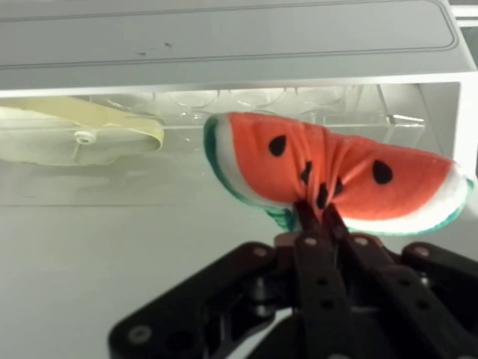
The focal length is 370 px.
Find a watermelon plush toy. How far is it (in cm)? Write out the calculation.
Location: (373, 184)
Edge pixels: (205, 155), (459, 212)
Span in pixels = sqrt((459 - 205)^2 + (212 - 155)^2) = 260 px
True span: about 11.2 cm
Depth = focal length * true span / span in pixels = 370 * 11.2 / 260 = 15.9 cm
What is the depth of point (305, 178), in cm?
15.8
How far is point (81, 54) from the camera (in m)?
0.217
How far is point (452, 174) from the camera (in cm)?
15.6
